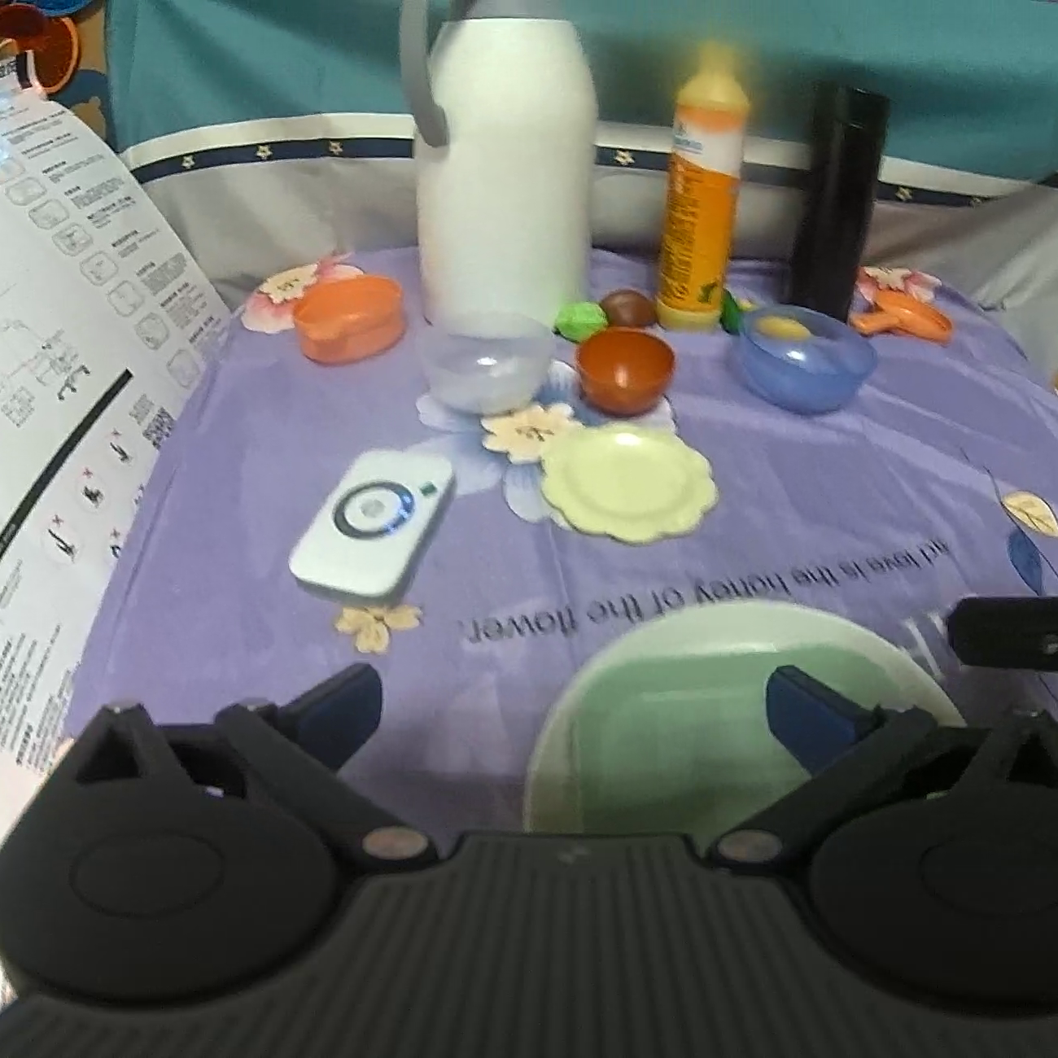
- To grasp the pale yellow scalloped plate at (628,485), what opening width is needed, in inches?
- Around 3.9 inches, I'd say.
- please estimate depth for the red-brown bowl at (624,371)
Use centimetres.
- Close to 39.9 centimetres.
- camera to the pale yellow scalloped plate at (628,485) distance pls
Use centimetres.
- Approximately 33.9 centimetres.
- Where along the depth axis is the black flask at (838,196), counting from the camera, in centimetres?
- About 41.1 centimetres from the camera.
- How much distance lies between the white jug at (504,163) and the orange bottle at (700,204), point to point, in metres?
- Roughly 0.146 metres in a straight line.
